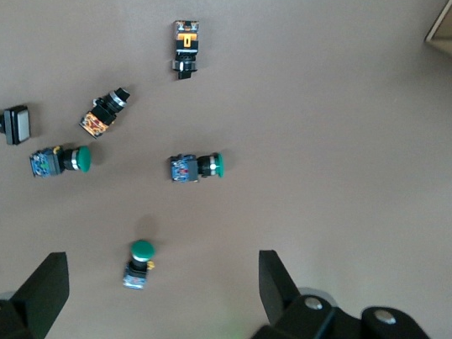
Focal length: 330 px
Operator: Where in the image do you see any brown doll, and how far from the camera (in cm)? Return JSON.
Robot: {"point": null, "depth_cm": null}
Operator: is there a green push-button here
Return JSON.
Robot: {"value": true}
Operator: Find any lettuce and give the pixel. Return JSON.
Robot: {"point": null}
